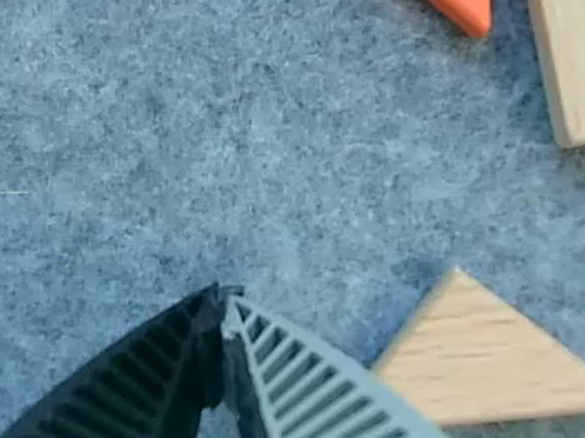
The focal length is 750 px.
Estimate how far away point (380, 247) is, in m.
0.125
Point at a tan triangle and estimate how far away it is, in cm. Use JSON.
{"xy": [467, 360], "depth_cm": 11.6}
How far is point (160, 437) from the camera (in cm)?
9.4
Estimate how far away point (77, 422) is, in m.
0.095
